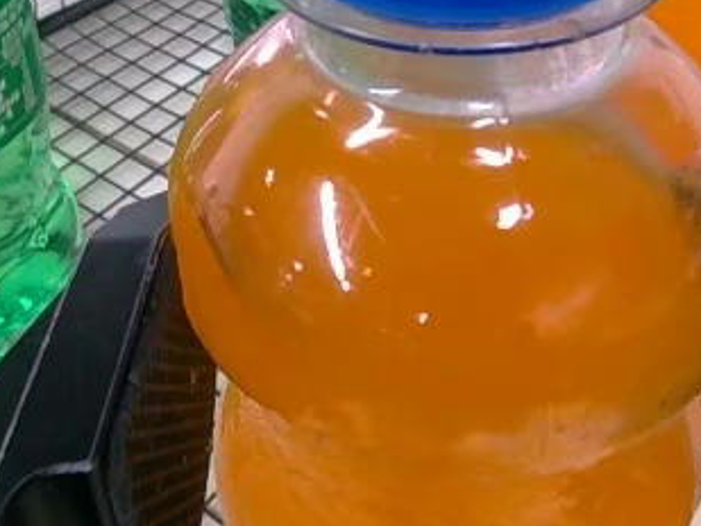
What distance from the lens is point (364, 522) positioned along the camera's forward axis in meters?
0.09

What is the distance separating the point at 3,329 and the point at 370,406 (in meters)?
0.17

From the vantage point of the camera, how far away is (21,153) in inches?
7.59

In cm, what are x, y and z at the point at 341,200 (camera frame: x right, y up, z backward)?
(-0.1, 0.5, -6.6)

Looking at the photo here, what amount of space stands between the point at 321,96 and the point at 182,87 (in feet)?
0.88

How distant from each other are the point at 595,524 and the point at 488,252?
3.7 centimetres

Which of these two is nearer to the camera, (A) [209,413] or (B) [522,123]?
(B) [522,123]

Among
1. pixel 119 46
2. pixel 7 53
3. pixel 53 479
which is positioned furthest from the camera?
pixel 119 46

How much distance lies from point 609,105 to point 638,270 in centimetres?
1.3

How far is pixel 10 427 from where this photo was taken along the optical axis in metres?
0.06

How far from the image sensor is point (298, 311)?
0.222 feet

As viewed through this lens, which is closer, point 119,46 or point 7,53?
point 7,53

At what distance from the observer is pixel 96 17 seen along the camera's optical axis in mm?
356

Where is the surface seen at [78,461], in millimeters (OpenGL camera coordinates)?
(-18, -13, -60)

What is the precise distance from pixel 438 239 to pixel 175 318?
0.03 metres

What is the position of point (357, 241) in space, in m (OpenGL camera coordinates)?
(0.000, 0.002, -0.066)

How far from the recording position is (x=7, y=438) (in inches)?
2.46

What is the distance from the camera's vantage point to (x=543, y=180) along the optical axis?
2.56 inches

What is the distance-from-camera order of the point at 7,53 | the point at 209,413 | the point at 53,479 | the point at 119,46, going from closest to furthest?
the point at 53,479 → the point at 209,413 → the point at 7,53 → the point at 119,46

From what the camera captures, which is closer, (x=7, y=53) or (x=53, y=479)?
(x=53, y=479)

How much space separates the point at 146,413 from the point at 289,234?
0.02 m

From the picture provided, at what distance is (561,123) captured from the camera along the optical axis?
6.5 centimetres

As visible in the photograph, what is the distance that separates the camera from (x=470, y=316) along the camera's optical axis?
0.216 feet
